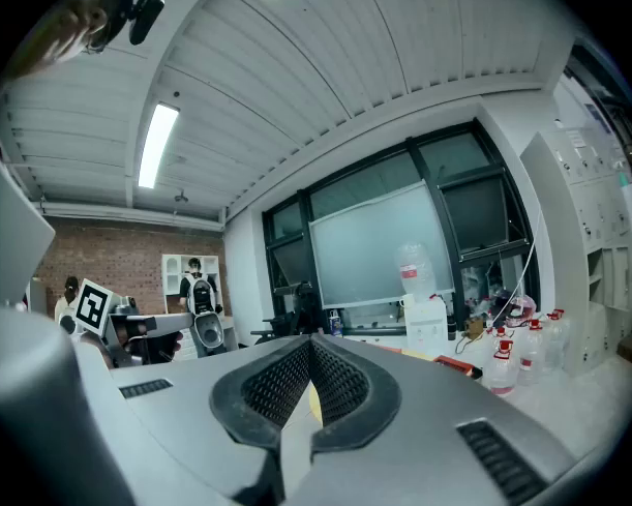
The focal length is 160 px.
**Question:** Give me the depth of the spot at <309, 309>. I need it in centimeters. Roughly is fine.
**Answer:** 229 cm

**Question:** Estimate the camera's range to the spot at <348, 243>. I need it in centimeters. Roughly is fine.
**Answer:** 198 cm

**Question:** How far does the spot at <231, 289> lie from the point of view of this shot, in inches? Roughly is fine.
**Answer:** 114 in

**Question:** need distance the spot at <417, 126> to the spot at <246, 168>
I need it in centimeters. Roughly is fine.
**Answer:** 225 cm

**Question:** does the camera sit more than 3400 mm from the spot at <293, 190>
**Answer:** No

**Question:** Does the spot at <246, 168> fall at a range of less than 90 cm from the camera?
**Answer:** No

